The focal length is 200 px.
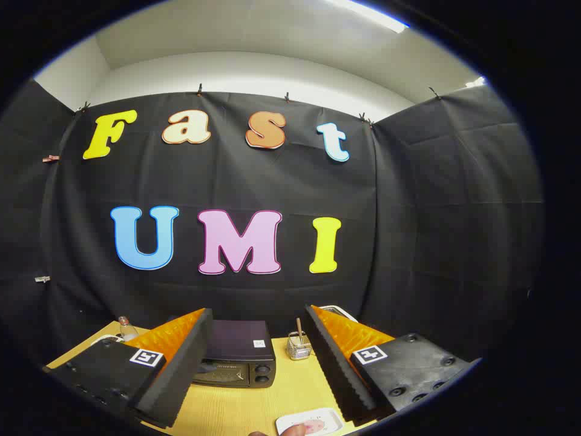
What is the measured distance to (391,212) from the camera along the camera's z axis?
3.470ft

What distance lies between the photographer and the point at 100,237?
0.55 meters

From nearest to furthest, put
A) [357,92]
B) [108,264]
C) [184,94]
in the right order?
[108,264] → [184,94] → [357,92]

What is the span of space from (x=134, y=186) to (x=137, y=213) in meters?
0.14

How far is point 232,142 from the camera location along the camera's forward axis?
0.82m

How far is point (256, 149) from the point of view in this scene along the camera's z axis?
86.0 centimetres

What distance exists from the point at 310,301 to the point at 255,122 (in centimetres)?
106.3

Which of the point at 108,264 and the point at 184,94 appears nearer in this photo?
the point at 108,264

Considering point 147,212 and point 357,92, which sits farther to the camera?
point 357,92

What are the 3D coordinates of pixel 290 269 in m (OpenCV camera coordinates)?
(0.003, 0.267, 0.855)

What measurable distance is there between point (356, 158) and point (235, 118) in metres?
0.73

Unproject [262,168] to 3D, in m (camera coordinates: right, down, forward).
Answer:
(-0.121, -0.263, 0.861)

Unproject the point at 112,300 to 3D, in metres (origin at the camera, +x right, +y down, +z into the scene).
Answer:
(-0.820, 0.454, 0.537)

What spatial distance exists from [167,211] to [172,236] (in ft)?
0.41

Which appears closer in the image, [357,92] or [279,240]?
[279,240]

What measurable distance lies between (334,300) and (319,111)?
1.25 metres

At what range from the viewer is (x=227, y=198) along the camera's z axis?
791 mm

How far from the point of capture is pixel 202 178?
0.76 metres

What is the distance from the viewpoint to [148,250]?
2.123 ft

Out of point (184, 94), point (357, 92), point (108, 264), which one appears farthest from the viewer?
point (357, 92)

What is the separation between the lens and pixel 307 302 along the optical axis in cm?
87.1

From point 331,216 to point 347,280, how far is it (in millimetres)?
400

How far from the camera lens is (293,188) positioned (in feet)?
2.96
